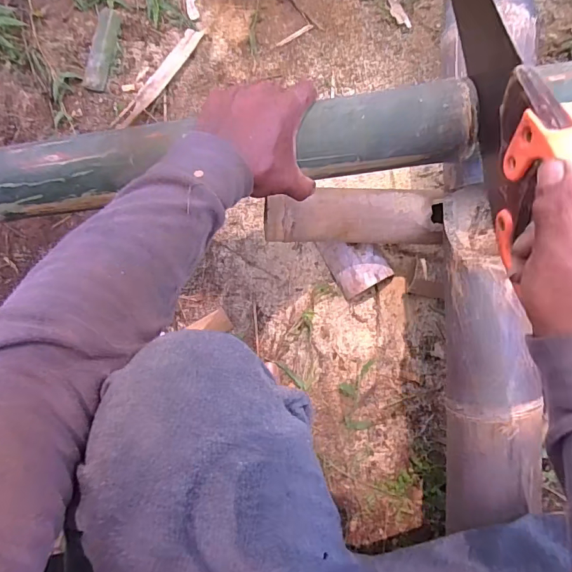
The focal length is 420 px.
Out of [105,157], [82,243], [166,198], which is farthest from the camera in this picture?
[105,157]

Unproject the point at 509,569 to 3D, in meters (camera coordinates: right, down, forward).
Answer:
(0.191, 0.243, 0.361)

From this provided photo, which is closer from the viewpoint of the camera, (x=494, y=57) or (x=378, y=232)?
(x=494, y=57)

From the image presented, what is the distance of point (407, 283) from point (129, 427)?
0.494 m

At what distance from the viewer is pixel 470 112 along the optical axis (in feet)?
1.242

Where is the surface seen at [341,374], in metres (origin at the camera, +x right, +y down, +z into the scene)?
(0.079, 0.127, 0.603)

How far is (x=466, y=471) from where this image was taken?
465mm

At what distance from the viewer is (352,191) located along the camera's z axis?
0.530m

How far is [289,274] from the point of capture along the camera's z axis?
2.057 feet

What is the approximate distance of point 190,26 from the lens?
2.301ft

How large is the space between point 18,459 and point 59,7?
0.802 meters

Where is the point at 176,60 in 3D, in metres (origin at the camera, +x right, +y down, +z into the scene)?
(-0.180, -0.371, 0.689)

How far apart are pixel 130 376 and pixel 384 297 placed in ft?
1.479

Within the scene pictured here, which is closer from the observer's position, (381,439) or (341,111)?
(341,111)

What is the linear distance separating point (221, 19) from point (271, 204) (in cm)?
41.0

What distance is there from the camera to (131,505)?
0.619 feet

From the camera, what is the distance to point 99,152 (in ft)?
1.343

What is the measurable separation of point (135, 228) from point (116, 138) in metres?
0.174

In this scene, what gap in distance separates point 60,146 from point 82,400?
293 mm

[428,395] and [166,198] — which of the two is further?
[428,395]

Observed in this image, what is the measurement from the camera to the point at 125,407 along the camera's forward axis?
209 millimetres

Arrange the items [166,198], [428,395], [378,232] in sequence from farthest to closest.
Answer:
[428,395]
[378,232]
[166,198]

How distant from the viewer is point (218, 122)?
0.353 m
